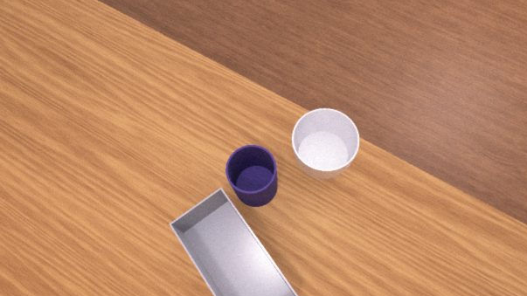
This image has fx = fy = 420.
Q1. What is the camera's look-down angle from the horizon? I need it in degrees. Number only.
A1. 69

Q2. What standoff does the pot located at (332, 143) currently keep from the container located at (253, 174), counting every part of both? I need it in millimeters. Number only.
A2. 40

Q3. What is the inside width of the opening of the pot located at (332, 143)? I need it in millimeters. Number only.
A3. 110

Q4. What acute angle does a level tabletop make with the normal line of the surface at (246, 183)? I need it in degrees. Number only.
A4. 90

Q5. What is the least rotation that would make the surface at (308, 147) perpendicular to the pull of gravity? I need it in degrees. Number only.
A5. 0

